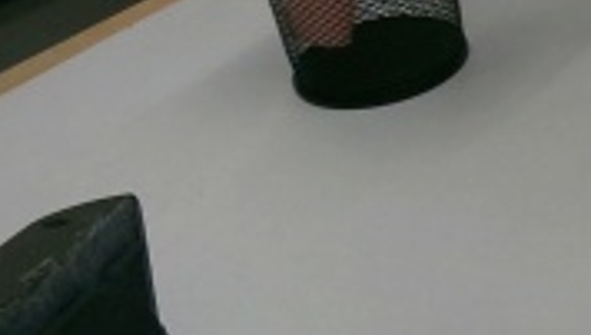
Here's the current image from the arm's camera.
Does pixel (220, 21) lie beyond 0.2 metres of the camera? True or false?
true
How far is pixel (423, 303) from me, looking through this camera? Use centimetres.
It's about 20.6 centimetres away.
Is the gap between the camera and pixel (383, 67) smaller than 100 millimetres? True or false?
false
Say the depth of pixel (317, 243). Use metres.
0.247 metres from the camera.
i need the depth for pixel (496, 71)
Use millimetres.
Pixel (496, 71) sits about 315 millimetres away.
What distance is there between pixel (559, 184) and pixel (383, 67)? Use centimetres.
I get 10.3 centimetres.
